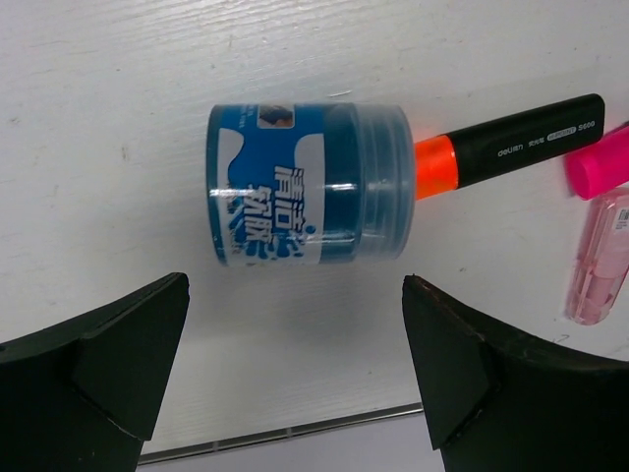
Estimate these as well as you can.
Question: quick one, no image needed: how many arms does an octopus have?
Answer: Eight arms

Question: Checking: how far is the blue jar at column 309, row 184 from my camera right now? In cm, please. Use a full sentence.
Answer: In this image, the depth of the blue jar at column 309, row 184 is roughly 13.1 centimeters.

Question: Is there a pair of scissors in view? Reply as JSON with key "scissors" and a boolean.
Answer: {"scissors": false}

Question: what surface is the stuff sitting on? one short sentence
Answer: It's all on a white, lightly scuffed tabletop.

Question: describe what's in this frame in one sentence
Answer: A clear tub with blue contents and a blue label lies on its side between two dark gripper fingers, with a black and orange highlighter partly behind it and some pink items at the right edge.

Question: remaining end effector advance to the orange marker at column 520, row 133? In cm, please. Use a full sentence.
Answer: Depth-wise, along the approach, the orange marker at column 520, row 133 lies in front of the fingers by 6.8 centimeters.

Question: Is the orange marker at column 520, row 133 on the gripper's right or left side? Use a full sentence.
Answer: With the gripper as reference, the orange marker at column 520, row 133 sits to the right.

